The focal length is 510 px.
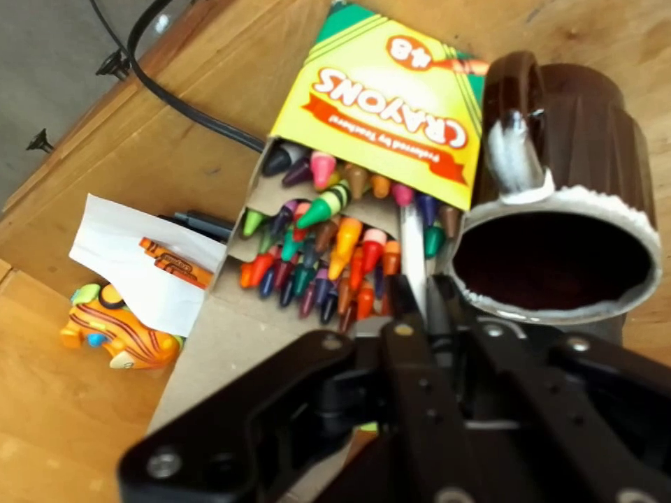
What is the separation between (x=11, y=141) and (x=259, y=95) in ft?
6.193

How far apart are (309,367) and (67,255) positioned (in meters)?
0.482

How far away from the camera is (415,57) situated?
212mm

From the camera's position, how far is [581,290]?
0.212 m

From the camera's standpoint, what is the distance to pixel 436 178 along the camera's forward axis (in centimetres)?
18.2

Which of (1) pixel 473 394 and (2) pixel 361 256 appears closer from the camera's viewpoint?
(1) pixel 473 394

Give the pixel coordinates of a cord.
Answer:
[187,107]

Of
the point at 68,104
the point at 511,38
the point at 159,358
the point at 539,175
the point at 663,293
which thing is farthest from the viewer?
the point at 68,104

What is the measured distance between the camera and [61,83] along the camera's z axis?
1461mm

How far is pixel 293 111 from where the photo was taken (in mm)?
177

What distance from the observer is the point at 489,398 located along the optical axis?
0.111m

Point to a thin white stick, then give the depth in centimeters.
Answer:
(411,245), 18.4 centimeters

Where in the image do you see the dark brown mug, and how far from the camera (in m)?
(586, 119), 0.184 m

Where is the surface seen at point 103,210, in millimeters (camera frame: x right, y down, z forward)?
(-169, -30, 369)

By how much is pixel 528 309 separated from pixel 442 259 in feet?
0.194

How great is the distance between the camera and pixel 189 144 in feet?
1.061

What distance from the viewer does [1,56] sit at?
1445mm

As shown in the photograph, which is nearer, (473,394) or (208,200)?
(473,394)

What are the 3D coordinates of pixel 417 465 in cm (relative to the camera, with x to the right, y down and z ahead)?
(1.2, 3.1, 7.5)

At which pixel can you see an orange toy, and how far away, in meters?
[128,335], 0.515 meters

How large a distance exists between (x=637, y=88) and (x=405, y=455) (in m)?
0.204
